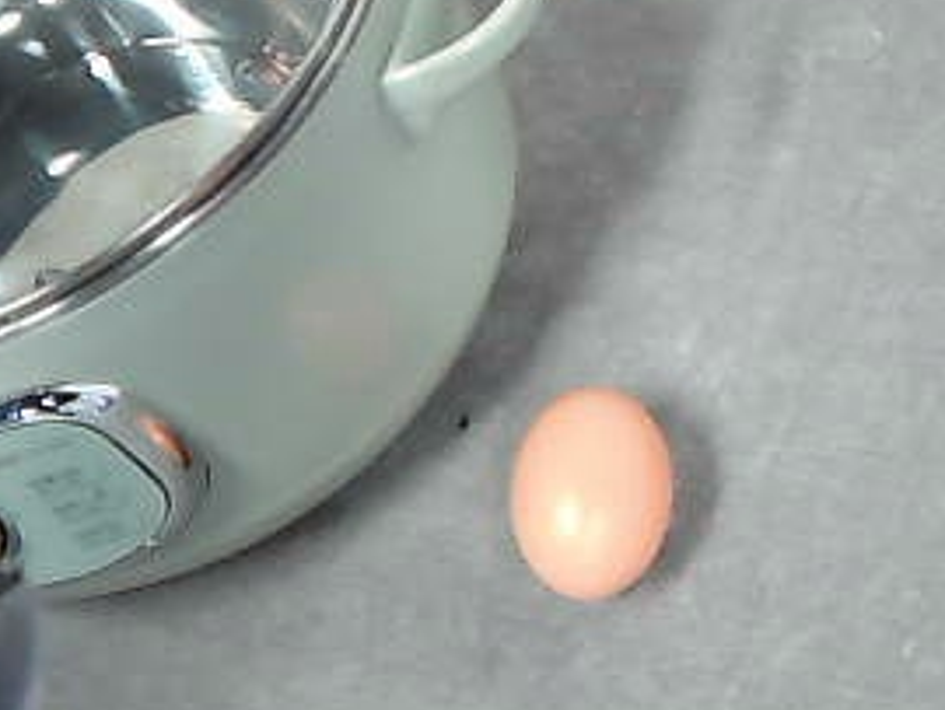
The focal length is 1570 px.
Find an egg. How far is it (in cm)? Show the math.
Location: (596, 484)
Opposite edges: (593, 389), (593, 599)
Size in pixels = 599 − 389 = 210 px
Physical size ≈ 5.5 cm
Distance from the camera = focal length × physical size / size in pixels = 1570 × 5.5 / 210 = 41.1 cm
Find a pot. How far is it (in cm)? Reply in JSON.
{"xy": [12, 138], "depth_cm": 50.5}
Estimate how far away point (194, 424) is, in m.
0.38
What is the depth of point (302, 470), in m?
0.42
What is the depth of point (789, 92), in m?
0.50
